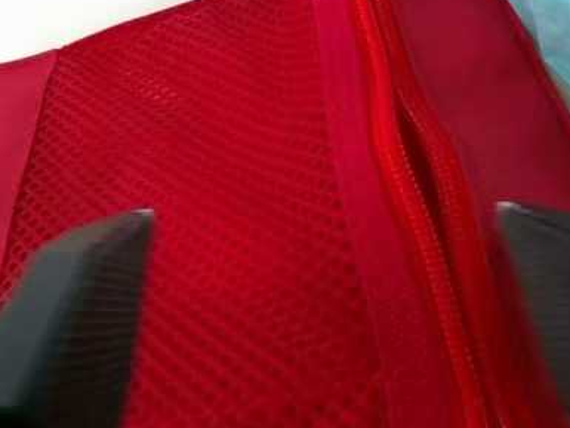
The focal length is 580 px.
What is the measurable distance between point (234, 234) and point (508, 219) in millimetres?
64

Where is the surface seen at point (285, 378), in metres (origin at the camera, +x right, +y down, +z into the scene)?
(0.000, 0.032, 0.115)

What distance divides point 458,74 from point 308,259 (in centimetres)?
6.0

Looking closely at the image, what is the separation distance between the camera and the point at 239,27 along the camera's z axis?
6.94 inches

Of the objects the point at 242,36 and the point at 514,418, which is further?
the point at 242,36

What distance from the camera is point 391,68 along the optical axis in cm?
14.5

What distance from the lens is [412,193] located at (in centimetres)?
12.3

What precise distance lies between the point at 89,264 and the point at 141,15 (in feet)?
0.505

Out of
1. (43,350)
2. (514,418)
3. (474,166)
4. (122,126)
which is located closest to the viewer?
(43,350)

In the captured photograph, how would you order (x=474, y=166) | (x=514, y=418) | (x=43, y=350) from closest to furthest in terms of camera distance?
(x=43, y=350) < (x=514, y=418) < (x=474, y=166)

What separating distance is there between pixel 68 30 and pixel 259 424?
17.0 cm

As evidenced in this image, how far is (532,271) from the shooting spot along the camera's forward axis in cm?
9.1

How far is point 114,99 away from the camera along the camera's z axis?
17.9 cm

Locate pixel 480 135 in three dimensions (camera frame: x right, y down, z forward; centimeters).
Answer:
(4.4, -1.8, 13.1)

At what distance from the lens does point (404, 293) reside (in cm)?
11.4

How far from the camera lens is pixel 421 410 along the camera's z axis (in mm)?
103

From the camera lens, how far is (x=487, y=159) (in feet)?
0.417

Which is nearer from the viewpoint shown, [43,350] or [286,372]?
[43,350]

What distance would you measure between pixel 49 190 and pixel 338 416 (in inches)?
4.26

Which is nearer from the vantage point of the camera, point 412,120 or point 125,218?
point 125,218

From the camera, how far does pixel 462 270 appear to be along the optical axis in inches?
4.44

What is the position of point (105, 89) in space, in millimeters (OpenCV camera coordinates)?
(-58, -40, 183)

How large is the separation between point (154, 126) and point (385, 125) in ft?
0.230
